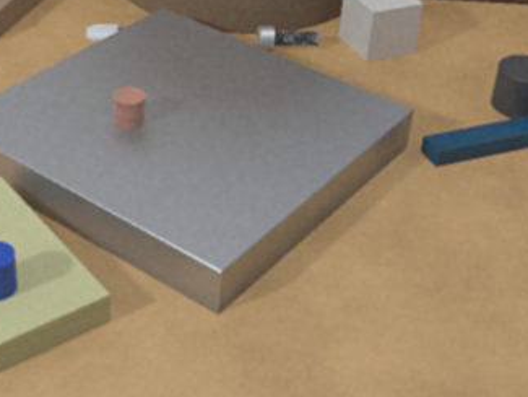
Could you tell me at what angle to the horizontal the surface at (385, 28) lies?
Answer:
roughly 90°
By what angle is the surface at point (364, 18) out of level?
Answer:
roughly 90°
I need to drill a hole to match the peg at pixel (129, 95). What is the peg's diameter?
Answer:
roughly 19 mm
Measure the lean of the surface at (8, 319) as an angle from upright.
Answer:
roughly 90°
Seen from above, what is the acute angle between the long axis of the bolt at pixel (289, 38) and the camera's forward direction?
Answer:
roughly 78°
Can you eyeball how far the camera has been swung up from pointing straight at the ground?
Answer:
roughly 53°
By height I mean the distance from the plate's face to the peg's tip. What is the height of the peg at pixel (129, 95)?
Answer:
roughly 18 mm
